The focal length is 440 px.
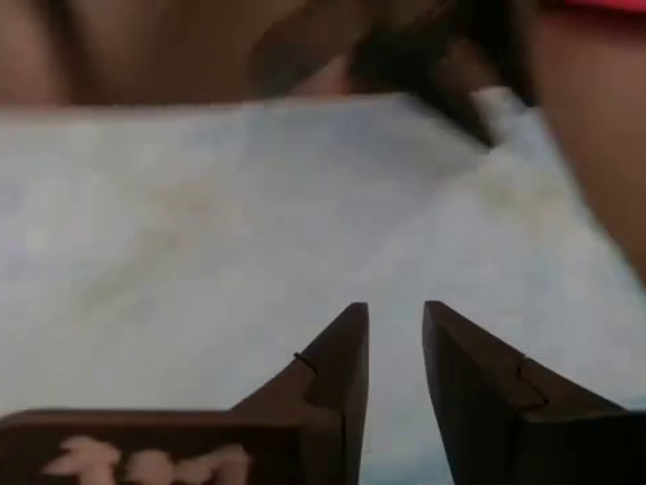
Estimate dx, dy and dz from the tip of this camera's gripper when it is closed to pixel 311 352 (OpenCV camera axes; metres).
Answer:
(-0.020, 0.000, -0.032)

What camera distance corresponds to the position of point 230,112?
0.788ft

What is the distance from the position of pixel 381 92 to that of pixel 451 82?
0.079 metres

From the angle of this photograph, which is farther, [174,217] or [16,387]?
[174,217]

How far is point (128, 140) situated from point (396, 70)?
13.6cm

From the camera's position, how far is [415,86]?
0.196m

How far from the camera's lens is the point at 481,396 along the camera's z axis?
0.067 metres

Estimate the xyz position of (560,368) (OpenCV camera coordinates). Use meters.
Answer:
(0.092, 0.049, 0.161)

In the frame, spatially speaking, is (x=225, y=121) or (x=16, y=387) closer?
(x=16, y=387)

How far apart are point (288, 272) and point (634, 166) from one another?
20.2 centimetres

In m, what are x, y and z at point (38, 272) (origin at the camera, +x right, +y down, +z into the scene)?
(-0.112, 0.012, 0.178)

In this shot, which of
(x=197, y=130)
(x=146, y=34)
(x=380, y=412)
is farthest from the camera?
(x=146, y=34)

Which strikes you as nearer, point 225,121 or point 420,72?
point 420,72

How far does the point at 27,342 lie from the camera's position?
161mm

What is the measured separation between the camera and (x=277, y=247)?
0.189 meters

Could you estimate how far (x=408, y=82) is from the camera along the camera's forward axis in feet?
0.645

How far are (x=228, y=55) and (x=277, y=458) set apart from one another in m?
0.276

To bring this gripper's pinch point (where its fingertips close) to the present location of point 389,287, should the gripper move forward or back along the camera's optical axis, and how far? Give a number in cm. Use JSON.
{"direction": "forward", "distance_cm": 7.2}

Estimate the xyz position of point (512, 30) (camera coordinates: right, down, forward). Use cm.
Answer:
(8.8, -9.8, 19.6)

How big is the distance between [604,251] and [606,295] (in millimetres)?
25

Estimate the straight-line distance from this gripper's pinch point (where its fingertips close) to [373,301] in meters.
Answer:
0.068

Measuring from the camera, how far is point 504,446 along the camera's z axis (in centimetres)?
6.0

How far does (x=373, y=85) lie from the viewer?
261mm

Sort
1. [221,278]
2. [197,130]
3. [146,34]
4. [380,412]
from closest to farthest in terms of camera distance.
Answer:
[380,412] → [221,278] → [197,130] → [146,34]

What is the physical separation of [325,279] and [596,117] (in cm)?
20.4

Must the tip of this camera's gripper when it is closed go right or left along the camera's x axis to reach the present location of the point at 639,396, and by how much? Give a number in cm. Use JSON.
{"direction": "right", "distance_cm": 10.2}

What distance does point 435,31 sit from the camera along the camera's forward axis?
174mm
